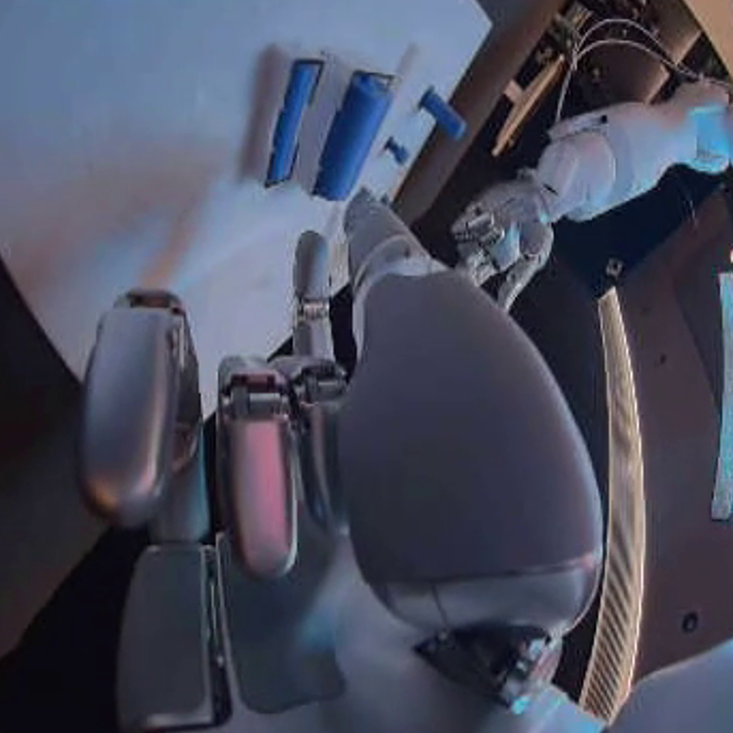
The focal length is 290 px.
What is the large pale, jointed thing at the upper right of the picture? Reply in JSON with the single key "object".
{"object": "robot arm and hand"}
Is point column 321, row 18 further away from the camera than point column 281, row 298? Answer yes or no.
No
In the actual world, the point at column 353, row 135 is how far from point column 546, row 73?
That's roughly 163.7 cm.
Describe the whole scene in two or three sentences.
A grey metallic robot hand fills much of the foreground, with a pale surface holding several blue items beyond it. Another robot arm and hand reaches in from the upper right. The lighting is dim and bluish, and a light ribbed strip runs down the dark area on the right.
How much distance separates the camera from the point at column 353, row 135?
It's about 13.2 cm away.
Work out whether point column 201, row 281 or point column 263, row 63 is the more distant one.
Point column 201, row 281 is the farther one.
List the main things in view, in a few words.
Robot hands, blue objects, white table, ribbed strip
